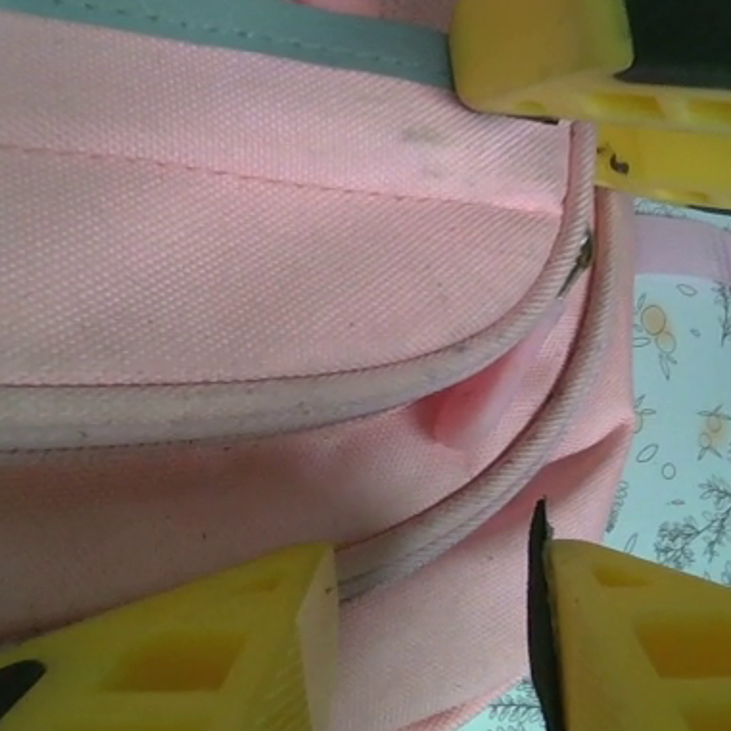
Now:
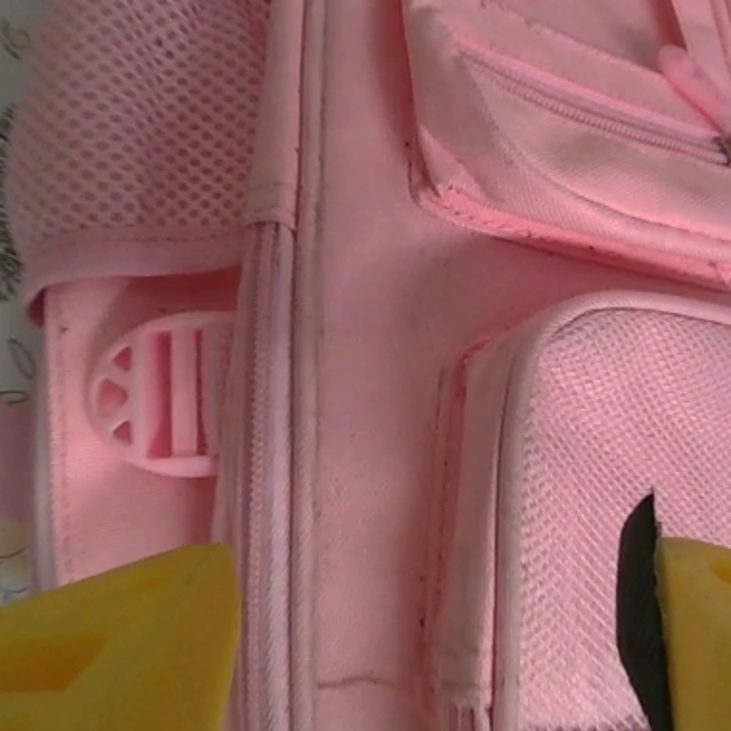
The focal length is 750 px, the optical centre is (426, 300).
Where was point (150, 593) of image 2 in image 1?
on the gripper
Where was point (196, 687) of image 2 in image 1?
on the gripper
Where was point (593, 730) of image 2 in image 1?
out of view
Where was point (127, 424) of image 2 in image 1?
out of view
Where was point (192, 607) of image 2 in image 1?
on the gripper
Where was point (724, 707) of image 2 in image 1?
on the gripper
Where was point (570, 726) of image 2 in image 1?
out of view
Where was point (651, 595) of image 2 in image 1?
on the gripper
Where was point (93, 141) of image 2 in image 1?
out of view
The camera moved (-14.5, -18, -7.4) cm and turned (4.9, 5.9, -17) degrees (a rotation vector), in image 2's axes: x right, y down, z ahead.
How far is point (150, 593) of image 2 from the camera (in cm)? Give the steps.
In image 1: it moves with the camera, so can't triangulate
Depth ≈ 7.6 cm
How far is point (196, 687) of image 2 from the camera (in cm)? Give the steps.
In image 1: it moves with the camera, so can't triangulate
Depth ≈ 7.5 cm
